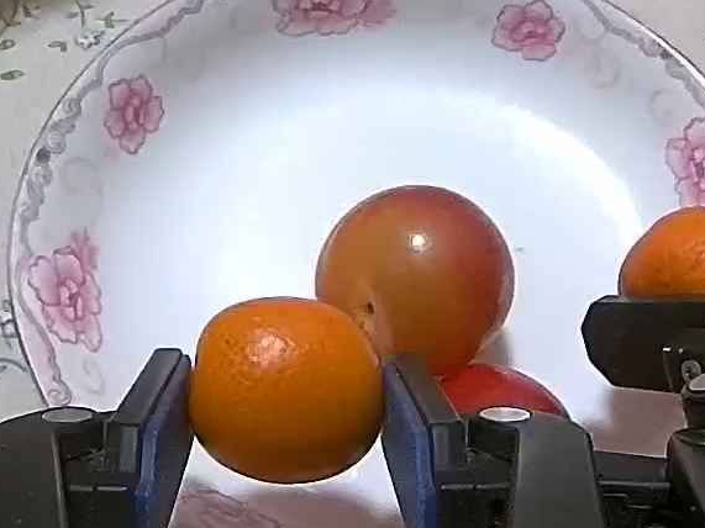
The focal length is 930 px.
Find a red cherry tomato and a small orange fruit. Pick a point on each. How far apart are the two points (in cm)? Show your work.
Red cherry tomato: at (485, 383), depth ≈ 18.1 cm
Small orange fruit: at (287, 376), depth ≈ 13.6 cm
Difference across the image ≈ 4.2 cm
Depth difference = 18.1 − 13.6 = 4.5 cm
Distance = √(difference across the image² + depth difference²) = √(4.2² + 4.5²) = 6.2 cm
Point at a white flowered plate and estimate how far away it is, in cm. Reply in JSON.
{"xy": [190, 177], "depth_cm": 24.2}
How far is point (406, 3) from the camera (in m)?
0.265
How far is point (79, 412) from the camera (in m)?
0.118
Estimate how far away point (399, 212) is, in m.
0.193
